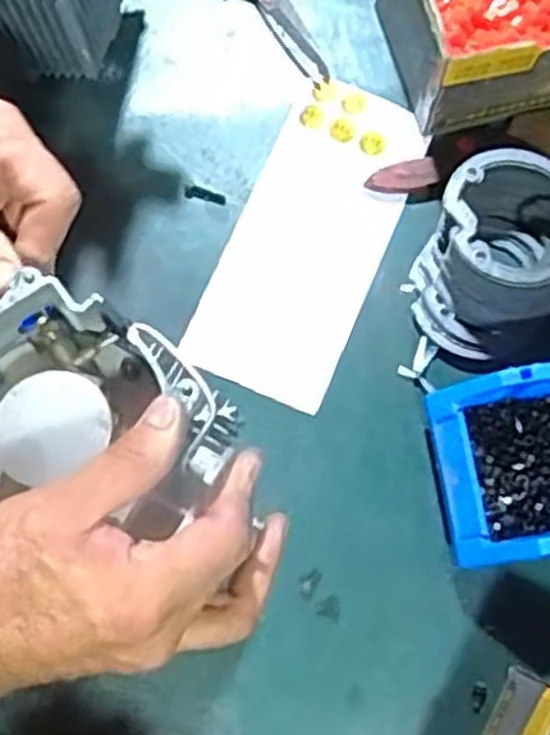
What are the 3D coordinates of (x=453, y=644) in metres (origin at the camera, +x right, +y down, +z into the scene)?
(0.118, 0.180, 0.553)

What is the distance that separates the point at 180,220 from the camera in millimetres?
619

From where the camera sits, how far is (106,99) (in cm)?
63.6

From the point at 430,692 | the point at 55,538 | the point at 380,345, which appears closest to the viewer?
the point at 55,538

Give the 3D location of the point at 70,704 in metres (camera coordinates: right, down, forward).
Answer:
(-0.124, 0.208, 0.555)

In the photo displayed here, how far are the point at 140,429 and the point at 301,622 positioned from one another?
253 millimetres

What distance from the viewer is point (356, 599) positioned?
1.841ft

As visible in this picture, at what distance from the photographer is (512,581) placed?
56.3 cm

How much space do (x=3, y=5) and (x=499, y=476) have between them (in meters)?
0.44

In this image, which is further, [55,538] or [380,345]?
[380,345]

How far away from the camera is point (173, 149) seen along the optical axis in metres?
0.63

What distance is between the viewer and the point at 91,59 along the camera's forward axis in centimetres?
56.8

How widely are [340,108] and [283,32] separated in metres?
0.08

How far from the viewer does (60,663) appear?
0.33 metres

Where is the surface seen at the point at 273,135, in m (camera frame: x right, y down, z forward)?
(0.000, -0.176, 0.629)

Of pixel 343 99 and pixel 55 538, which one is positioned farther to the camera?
pixel 343 99

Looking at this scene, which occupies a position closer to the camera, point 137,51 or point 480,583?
point 480,583

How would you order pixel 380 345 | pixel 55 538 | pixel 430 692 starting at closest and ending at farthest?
pixel 55 538
pixel 430 692
pixel 380 345

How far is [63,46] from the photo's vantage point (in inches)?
22.06

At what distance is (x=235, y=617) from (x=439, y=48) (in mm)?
380

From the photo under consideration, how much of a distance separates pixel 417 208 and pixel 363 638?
0.30 meters

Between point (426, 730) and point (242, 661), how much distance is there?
12.5cm

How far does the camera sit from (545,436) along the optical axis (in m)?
0.57
